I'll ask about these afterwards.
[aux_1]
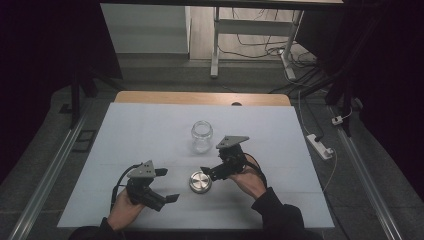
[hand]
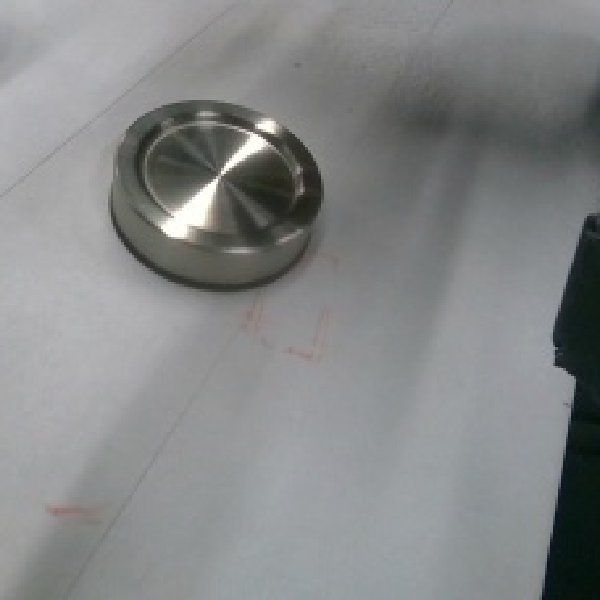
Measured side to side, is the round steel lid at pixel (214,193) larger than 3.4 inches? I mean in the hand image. Nope.
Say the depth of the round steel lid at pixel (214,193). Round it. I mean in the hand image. 7 inches.
